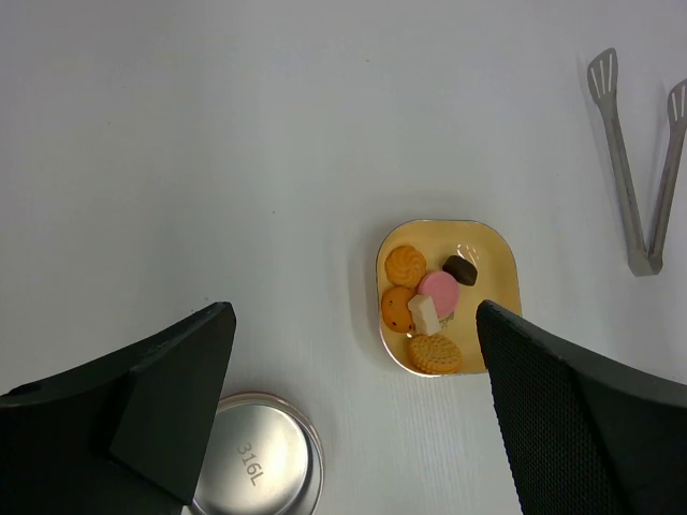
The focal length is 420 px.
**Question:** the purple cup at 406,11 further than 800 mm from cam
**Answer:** not in this picture

